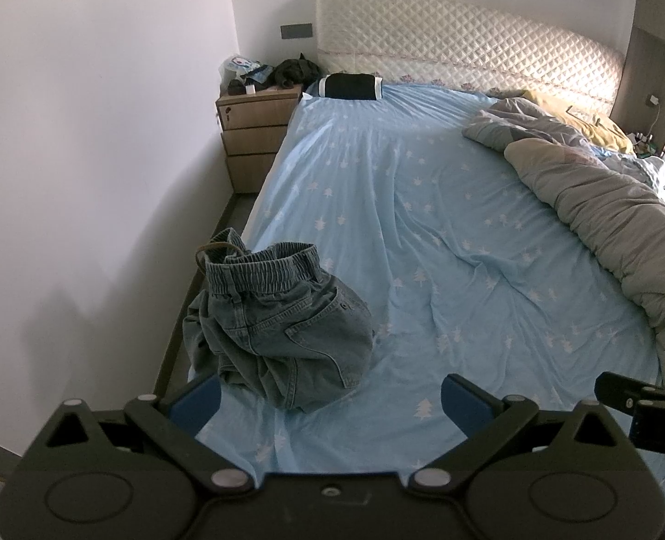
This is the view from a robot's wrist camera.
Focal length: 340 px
Operator: How much distance separates the camera from point (407, 442) (centimetres)? A rough figure will do. Leave out the unit.
Robot: 45
Operator: Which of these is closer to the viewer: point (57, 340) or point (110, 326)?
Robot: point (57, 340)
Operator: How far would I have to move to get from point (57, 340) to point (361, 7) in a straight line (centimetres)? A rough figure will do. Leave out the unit.
Robot: 177
Operator: Check whether point (361, 7) lies at a greater depth than point (455, 535).
Robot: Yes.
Operator: Guess how far point (161, 330) is from the lens. [centimetres] A rough figure will do. Leave out the unit.
Robot: 112
